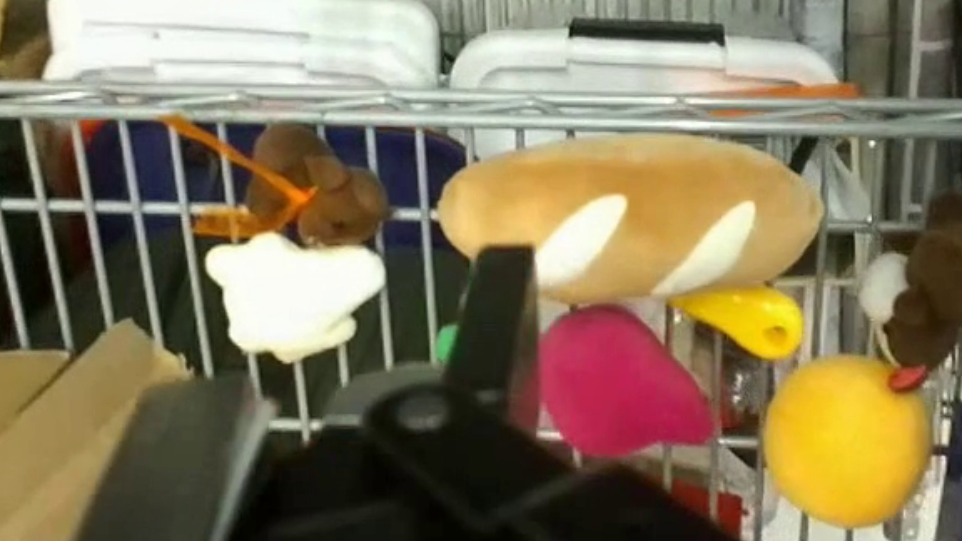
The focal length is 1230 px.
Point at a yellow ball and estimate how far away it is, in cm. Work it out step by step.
Location: (845, 429)
Opposite edges: (772, 402), (920, 476)
Apparent size = sqrt((920 - 772)^2 + (476 - 402)^2) = 165 px
Physical size ≈ 6.3 cm
Depth = focal length * physical size / apparent size = 1230 * 6.3 / 165 = 47.0 cm
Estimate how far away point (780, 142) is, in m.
0.508
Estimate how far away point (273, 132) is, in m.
0.465
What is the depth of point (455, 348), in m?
0.129
